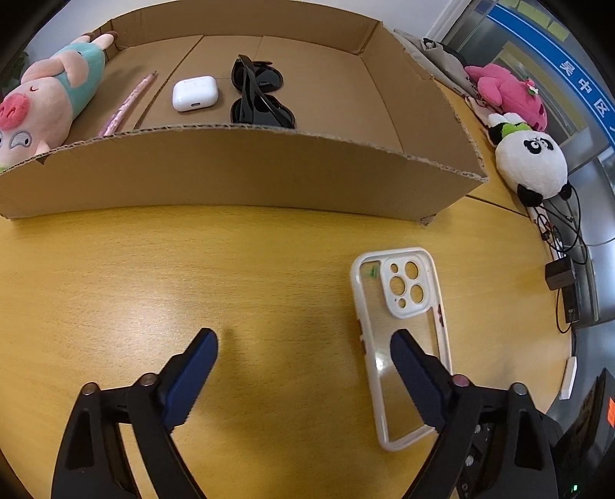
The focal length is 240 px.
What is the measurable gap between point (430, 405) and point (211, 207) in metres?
0.160

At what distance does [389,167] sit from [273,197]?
7.2 cm

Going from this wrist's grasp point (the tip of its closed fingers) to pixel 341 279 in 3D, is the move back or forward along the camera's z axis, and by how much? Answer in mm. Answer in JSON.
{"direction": "forward", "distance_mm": 27}

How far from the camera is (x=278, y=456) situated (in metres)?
0.113

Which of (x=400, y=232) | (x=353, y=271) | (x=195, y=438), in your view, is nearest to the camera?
(x=195, y=438)

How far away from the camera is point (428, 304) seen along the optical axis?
6.73 inches

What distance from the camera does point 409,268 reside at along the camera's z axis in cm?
17.6

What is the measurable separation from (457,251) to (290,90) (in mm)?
231

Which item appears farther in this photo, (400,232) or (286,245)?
(400,232)

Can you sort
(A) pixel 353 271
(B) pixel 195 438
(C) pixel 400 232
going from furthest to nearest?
(C) pixel 400 232 > (A) pixel 353 271 > (B) pixel 195 438

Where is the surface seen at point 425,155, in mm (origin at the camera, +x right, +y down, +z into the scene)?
(107, -97, 177)

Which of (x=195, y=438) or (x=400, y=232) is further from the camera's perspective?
(x=400, y=232)

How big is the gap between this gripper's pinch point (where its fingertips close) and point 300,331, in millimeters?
12

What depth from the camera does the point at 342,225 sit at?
0.170 meters

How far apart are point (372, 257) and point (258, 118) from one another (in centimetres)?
13.7

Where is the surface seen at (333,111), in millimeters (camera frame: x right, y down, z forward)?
(28, -150, 198)

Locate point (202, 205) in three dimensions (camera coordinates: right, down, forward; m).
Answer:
(-0.068, -0.039, 0.146)

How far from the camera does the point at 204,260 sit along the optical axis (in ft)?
0.450

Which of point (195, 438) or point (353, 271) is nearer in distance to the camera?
point (195, 438)

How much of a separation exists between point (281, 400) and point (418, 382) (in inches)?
3.28

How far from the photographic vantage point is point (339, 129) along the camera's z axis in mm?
191

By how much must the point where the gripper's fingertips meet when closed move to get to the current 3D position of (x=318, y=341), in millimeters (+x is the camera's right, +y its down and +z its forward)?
(8, 12, 11)

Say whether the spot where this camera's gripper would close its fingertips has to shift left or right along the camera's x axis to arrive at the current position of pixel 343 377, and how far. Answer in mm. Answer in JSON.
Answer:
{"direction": "right", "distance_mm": 25}

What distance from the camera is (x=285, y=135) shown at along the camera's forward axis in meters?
0.085

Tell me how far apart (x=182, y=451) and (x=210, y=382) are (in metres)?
0.056

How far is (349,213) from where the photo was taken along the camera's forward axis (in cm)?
17.5

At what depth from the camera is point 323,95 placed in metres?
0.204
